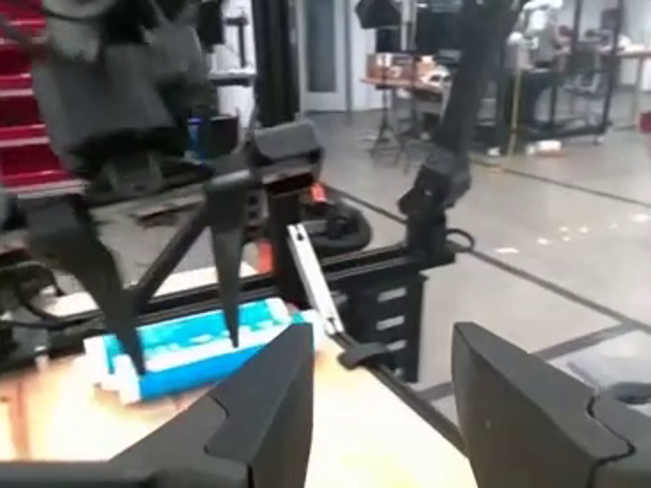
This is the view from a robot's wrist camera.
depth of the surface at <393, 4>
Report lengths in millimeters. Around 5013 millimeters.
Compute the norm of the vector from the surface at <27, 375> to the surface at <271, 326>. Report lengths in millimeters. Around 269 millimeters.
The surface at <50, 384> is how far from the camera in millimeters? Around 603 millimeters.
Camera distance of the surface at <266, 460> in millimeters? Around 65 millimeters.
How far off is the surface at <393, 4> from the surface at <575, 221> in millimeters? Around 2574 millimeters.
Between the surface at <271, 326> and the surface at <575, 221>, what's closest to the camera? The surface at <271, 326>.
